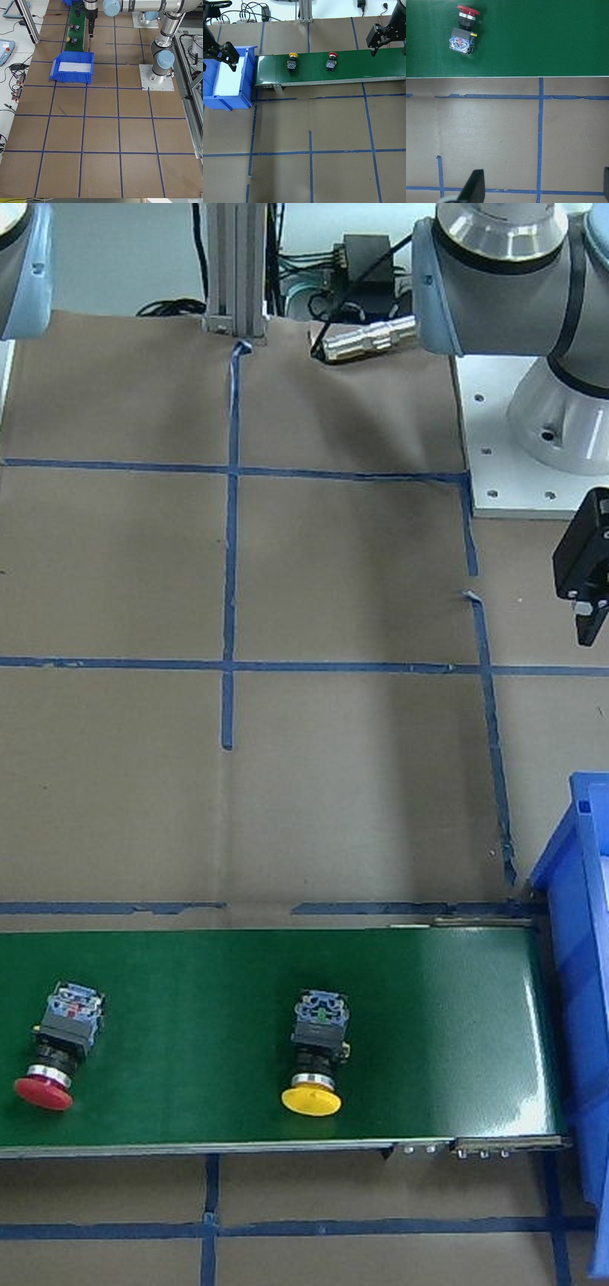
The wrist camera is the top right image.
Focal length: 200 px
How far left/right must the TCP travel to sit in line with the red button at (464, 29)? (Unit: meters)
Around 0.129 meters left.
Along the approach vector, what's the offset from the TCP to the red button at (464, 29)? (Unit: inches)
Roughly 8.6 inches.
